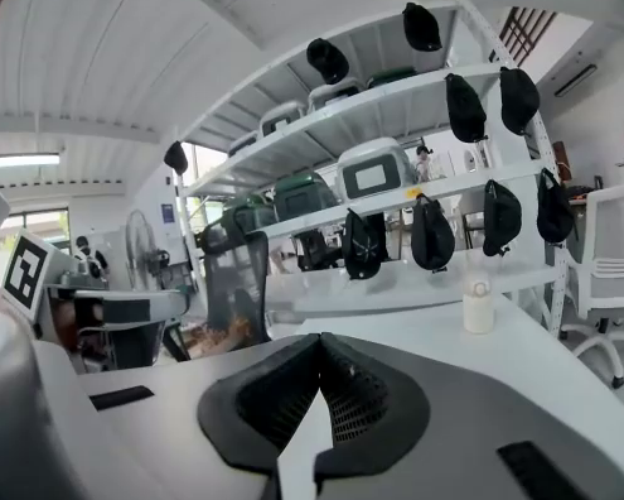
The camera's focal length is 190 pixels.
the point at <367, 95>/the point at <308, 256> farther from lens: The point at <308, 256>.
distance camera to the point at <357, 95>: 24 in.
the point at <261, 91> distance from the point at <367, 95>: 27 in.
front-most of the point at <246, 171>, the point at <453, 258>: The point at <453, 258>.
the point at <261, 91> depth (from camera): 36 in.
